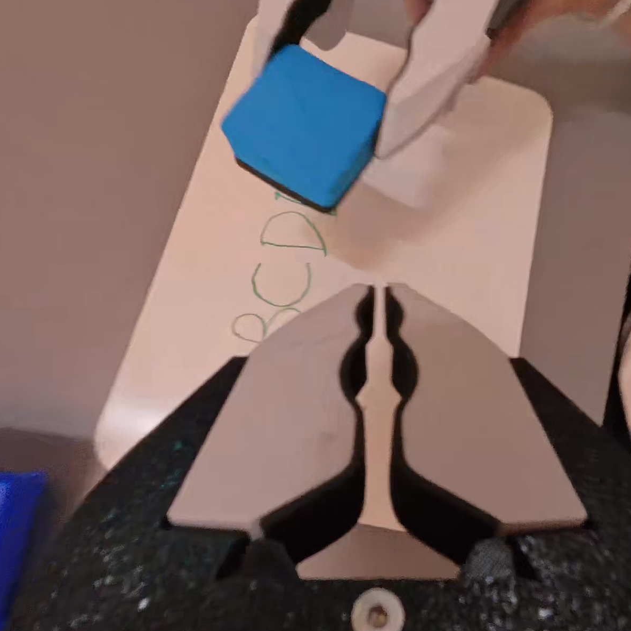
- the point at (307, 379) camera distance: 9.0 cm
- estimated 3D distance, the point at (379, 46) to the point at (512, 461): 33.2 cm
- distance camera to the point at (216, 128): 29.9 cm
- the point at (158, 174) distance from lens: 29.2 cm
- farther item, the point at (512, 461) vs the point at (379, 46): the point at (379, 46)
